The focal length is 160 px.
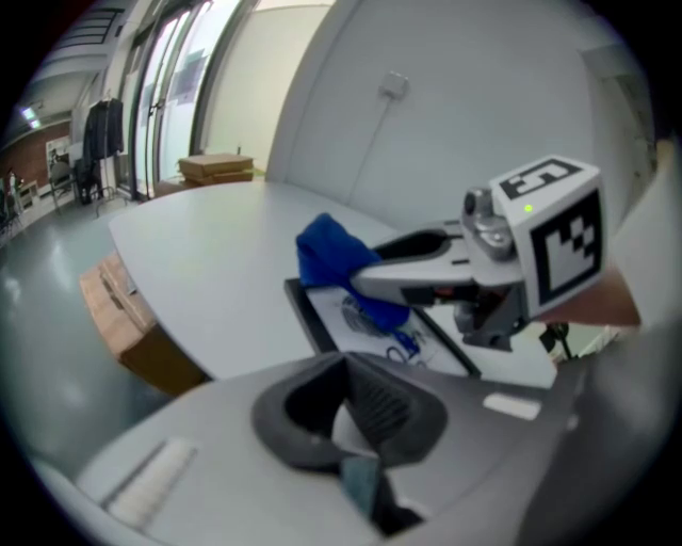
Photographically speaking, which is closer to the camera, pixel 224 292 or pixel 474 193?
pixel 474 193

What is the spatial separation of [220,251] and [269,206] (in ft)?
0.696

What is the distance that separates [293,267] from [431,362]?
0.189 metres

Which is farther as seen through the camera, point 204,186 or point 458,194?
point 458,194

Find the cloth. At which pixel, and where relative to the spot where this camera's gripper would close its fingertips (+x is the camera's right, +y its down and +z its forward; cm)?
(333,255), offset (-1.6, -6.8, 2.2)

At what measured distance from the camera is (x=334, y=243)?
130 mm

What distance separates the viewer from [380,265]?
0.125 metres

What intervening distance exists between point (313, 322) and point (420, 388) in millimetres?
93

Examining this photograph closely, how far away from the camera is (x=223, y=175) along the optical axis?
0.448 metres

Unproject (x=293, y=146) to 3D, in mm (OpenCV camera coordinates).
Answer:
(-192, -496, 523)

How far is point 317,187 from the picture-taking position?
23.78 inches

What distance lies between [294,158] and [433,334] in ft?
2.371

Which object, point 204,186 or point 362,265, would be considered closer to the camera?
point 362,265

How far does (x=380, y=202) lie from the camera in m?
0.585

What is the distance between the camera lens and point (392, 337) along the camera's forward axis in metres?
0.150

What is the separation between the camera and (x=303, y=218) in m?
0.345

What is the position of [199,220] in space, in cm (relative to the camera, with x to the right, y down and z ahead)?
(-23.8, -8.8, 20.9)

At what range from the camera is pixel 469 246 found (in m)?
0.096
